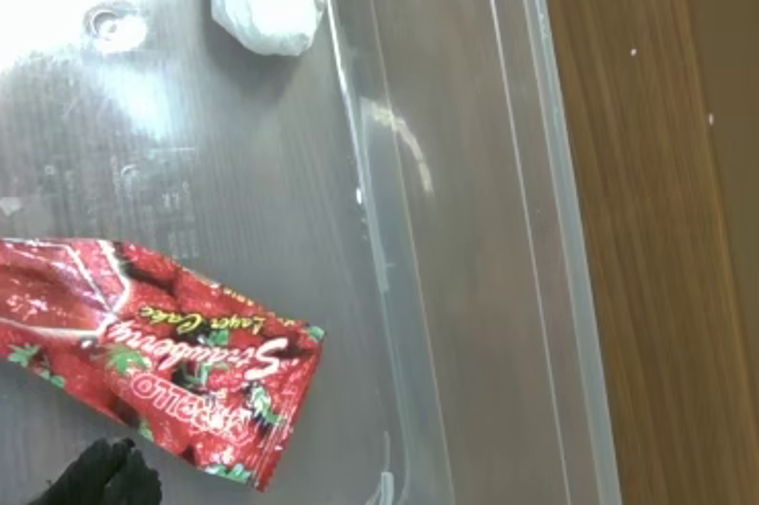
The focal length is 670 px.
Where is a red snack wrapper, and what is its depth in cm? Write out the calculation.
Pixel: (85, 308)
Edges: (31, 370), (92, 241)
Size in the image = √((92 - 31)² + (370 - 241)²) = 143 px
Physical size ≈ 4.0 cm
Distance = focal length · physical size / size in the image = 670 · 4.0 / 143 = 18.7 cm
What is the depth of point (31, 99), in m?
0.204
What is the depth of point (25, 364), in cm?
18.0
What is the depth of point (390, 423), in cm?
26.6
